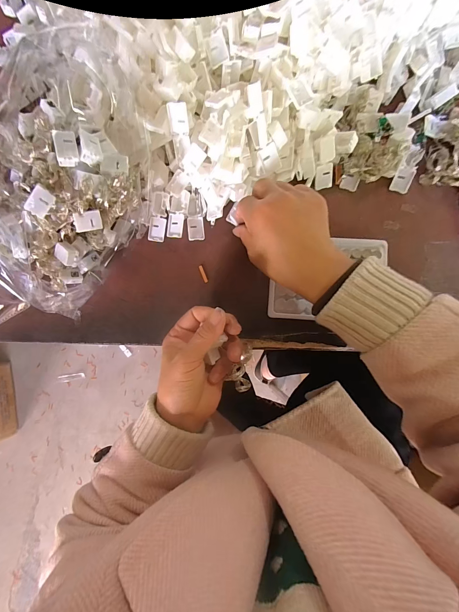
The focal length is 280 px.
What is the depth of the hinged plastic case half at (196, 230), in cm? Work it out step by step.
Endpoints: (195, 216), (195, 241)
Actual span: about 3.0 cm
Apparent span = 241 - 216 = 25 px
Depth = focal length * actual span / apparent span = 280 * 3.0 / 25 = 33.6 cm
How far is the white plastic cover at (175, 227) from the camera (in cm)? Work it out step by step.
Endpoints: (177, 213), (174, 238)
Actual span: about 3.1 cm
Apparent span = sqrt((177 - 174)^2 + (238 - 213)^2) = 25 px
Depth = focal length * actual span / apparent span = 280 * 3.1 / 25 = 34.7 cm
